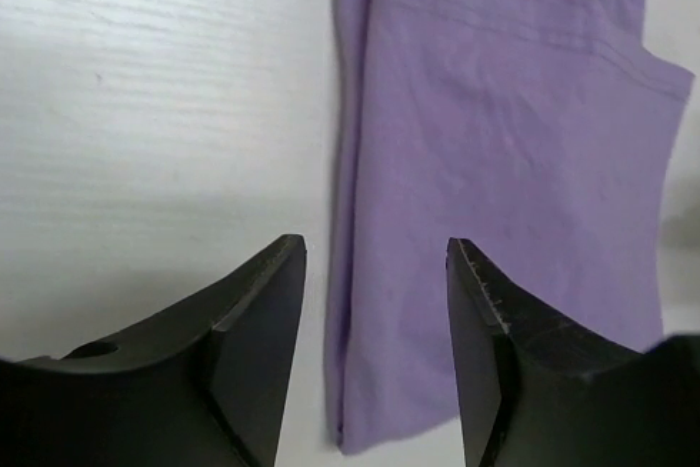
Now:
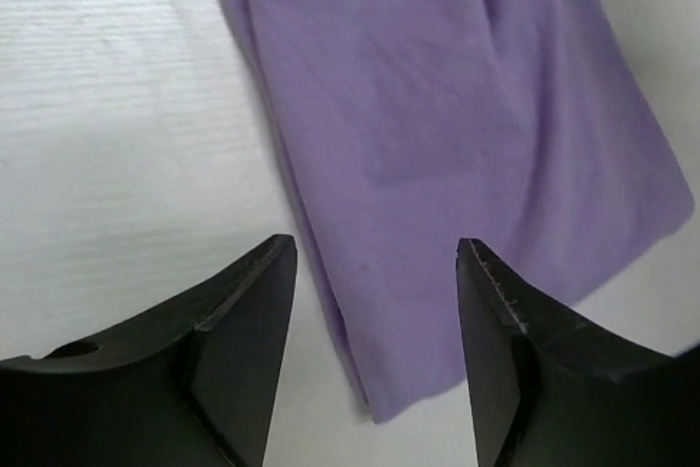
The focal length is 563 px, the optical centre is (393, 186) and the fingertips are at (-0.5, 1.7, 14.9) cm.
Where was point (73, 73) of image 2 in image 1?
[185, 2]
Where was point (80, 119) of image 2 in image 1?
[181, 50]
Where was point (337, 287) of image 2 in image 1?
[359, 307]
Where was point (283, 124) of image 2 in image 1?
[365, 130]
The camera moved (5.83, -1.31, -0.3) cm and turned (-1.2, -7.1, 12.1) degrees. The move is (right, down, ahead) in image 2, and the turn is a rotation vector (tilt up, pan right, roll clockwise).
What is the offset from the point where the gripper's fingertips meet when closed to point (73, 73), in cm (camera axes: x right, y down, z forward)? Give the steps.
Match in image 1: (185, 2)
Lens distortion: small
With the camera's turn undone = (185, 2) rotated by (1.2, 7.1, -12.1) degrees = (226, 36)
Shift in x = 226 - 73 = 153 px
Pixels from centre = 226 - 393 = -167 px
Depth = (focal length * move right - pixels from centre * move ahead) / shift = (563 * 5.83 - (-167) * (-0.3)) / 153 = (3282.29 - 50.1) / 153 = 3232.19 / 153 = 21.1 cm
Right of the camera = (x - centre x) * depth / focal length = (73 - 393) * 21.1 / 563 = -12.0 cm
Down from the camera = (y - centre y) * depth / focal length = (73 - 186) * 21.1 / 563 = -4.2 cm
Offset = (right, down, depth) - fingertips = (-12.0, -4.2, 21.1) - (-0.5, 1.7, 14.9) = (-11.5, -5.9, 6.2) cm
If I closed now, would that point be between the fingertips? no
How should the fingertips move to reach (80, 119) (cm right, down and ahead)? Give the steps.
Match in image 1: (181, 50)
Lens distortion: small
With the camera's turn undone = (181, 50) rotated by (1.2, 7.1, -12.1) degrees = (233, 82)
Shift in x = 233 - 80 = 153 px
Pixels from centre = 233 - 393 = -160 px
Depth = (focal length * move right - pixels from centre * move ahead) / shift = (563 * 5.83 - (-160) * (-0.3)) / 153 = (3282.29 - 48) / 153 = 3234.29 / 153 = 21.1 cm
Right of the camera: about -11.9 cm
Down from the camera: about -2.6 cm
Offset = (right, down, depth) - fingertips = (-11.9, -2.6, 21.1) - (-0.5, 1.7, 14.9) = (-11.4, -4.3, 6.2) cm
If I closed now, would that point be between the fingertips? no
